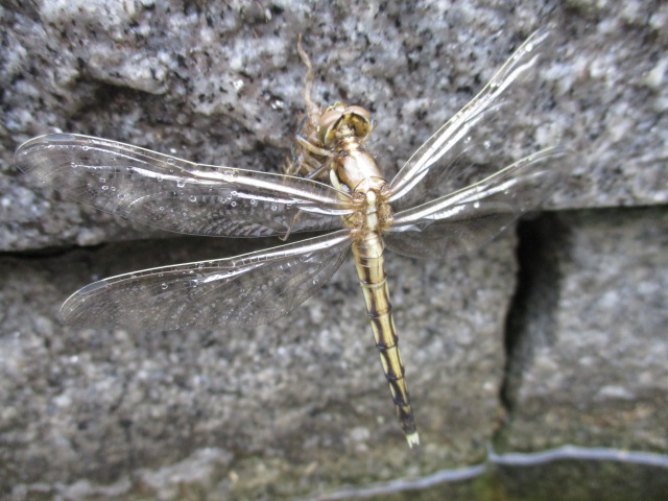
Which is the far one, the point at (507, 403) or the point at (565, 48)?
Answer: The point at (507, 403).
Compare the depth of the point at (108, 290) and the point at (275, 415); which is closer to the camera?
Answer: The point at (108, 290).
Q: distance between the point at (108, 290) and the dragonfly at (294, 208)?
Answer: ~0.028 meters.
